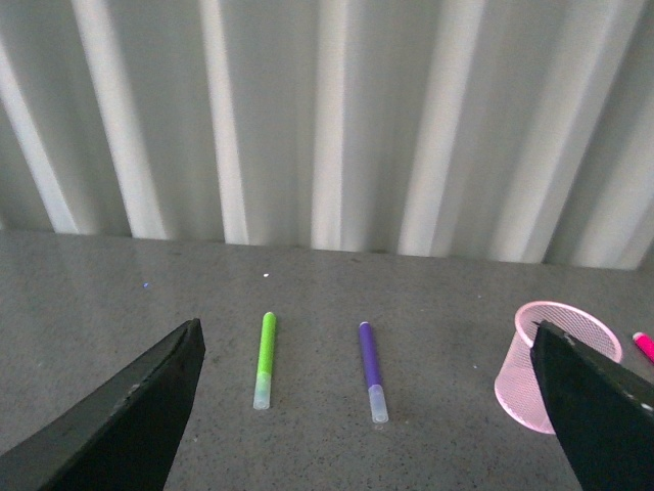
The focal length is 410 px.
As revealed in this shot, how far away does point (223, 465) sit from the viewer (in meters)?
0.354

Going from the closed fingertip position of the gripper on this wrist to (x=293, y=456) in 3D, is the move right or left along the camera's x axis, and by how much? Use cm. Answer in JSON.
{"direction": "left", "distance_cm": 3.9}

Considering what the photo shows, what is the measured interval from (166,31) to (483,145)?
470 mm

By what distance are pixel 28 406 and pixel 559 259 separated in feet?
2.553

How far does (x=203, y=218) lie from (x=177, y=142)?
139 mm

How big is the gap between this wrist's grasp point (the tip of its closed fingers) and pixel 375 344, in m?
0.406

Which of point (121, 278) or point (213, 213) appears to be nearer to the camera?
point (121, 278)

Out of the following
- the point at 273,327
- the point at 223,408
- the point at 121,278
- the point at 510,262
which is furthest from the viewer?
the point at 510,262

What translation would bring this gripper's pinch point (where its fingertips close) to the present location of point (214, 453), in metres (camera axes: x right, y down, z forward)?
(-0.110, 0.160, 0.262)

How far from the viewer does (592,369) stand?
3.14 inches

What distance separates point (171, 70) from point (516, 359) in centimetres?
56.8

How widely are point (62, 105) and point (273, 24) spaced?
1.091ft

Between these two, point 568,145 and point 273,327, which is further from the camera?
point 568,145

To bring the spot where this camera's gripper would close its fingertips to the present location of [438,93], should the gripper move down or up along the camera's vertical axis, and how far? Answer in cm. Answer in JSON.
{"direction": "up", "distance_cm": 23.1}

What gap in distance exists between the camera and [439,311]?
0.554m

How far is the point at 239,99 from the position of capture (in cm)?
54.5

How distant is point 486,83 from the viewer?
1.751ft

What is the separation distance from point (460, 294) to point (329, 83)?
1.132 feet

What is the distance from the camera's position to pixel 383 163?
62.2cm

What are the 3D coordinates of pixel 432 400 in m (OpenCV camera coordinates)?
(0.111, 0.156, 0.427)

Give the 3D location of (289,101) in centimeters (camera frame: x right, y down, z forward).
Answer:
(-5.4, -21.5, 58.6)

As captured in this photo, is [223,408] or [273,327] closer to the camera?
[223,408]

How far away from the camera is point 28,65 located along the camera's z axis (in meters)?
0.536

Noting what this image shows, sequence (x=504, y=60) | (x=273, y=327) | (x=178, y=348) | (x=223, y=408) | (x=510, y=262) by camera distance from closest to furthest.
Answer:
(x=178, y=348) < (x=223, y=408) < (x=273, y=327) < (x=504, y=60) < (x=510, y=262)

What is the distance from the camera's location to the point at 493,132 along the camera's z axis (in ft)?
1.937

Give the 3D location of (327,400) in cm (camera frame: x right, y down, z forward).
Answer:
(0.1, 15.4, 42.0)

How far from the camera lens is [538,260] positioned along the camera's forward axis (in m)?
0.679
